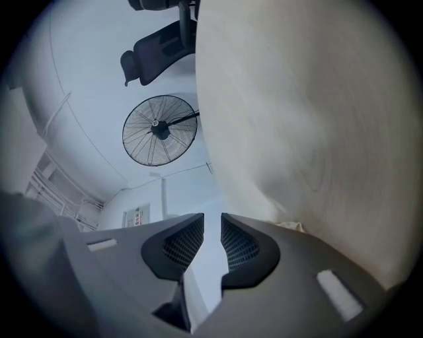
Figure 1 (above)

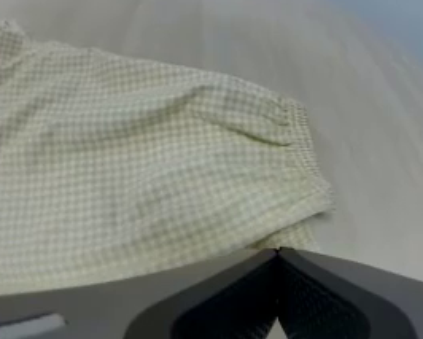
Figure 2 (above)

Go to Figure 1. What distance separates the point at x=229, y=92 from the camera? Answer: 11 centimeters
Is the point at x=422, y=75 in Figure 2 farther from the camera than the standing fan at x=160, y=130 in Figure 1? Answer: no
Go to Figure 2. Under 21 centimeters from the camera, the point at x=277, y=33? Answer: no
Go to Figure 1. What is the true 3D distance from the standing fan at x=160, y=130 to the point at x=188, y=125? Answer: 27 centimeters
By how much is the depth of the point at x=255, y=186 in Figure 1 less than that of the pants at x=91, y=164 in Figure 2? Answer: 4 centimeters
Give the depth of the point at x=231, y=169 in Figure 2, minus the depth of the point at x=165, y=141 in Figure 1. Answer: -73 centimeters
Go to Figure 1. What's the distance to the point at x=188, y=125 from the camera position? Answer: 91 centimeters
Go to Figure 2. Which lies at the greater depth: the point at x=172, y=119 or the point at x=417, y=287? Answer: the point at x=172, y=119
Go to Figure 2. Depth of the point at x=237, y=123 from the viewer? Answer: 19 centimeters
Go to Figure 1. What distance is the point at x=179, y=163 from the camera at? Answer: 150 centimeters
